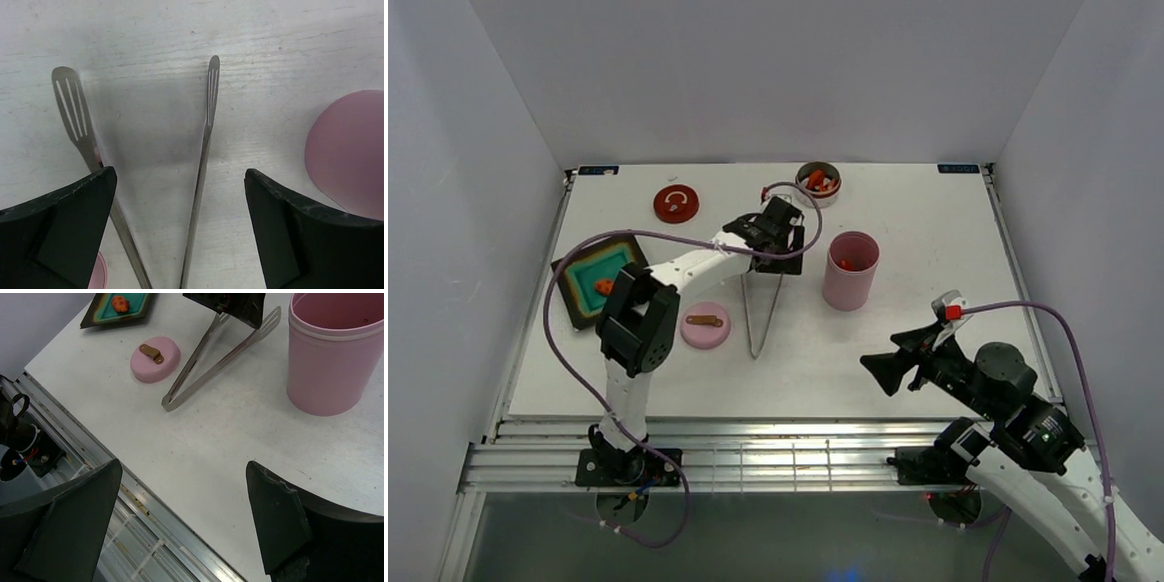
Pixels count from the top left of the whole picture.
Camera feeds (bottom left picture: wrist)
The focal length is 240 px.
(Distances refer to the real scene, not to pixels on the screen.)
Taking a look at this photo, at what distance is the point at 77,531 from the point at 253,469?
93 mm

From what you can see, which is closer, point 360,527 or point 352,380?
point 360,527

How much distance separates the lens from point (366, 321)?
0.28 m

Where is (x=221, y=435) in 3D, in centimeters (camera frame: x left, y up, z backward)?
(-4.9, 0.3, -39.0)

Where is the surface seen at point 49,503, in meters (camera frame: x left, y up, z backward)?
(0.049, -0.022, -0.081)

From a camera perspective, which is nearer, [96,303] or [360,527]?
[360,527]

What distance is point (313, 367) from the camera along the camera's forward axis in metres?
0.28

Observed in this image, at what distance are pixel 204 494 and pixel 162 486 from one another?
0.07 m

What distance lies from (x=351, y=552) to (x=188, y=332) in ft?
1.75

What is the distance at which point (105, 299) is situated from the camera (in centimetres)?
67.2

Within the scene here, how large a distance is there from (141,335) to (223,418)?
32.2 centimetres

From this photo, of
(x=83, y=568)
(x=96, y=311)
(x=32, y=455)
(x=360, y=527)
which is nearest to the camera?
(x=360, y=527)

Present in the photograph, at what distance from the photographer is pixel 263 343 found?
1.452 ft

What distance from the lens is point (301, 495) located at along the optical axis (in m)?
0.09

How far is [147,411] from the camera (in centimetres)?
46.3

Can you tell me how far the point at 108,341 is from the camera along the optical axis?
604 mm

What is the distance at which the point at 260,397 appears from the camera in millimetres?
397
